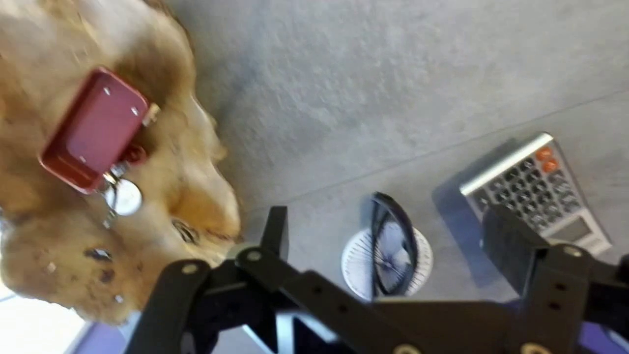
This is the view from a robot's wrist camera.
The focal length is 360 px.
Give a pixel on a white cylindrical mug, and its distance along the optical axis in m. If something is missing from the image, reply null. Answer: null
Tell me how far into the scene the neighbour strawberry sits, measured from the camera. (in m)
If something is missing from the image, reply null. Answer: null
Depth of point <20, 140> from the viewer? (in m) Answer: 0.317 m or so.
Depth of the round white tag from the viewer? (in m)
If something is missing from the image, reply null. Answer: 0.354 m or so.
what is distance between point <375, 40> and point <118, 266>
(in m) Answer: I'd say 0.333 m.
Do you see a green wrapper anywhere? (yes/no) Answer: no
